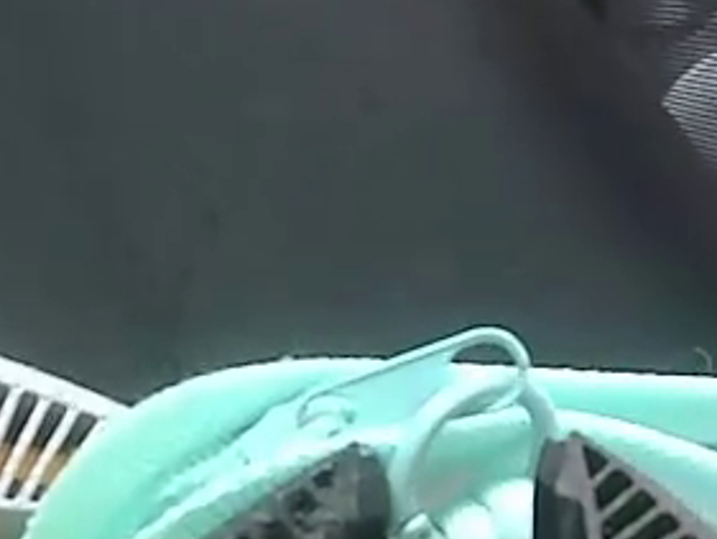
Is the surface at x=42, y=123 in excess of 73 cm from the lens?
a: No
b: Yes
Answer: a
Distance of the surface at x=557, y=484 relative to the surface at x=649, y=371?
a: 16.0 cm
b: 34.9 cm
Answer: b
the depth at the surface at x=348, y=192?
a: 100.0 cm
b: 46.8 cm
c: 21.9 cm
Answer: b
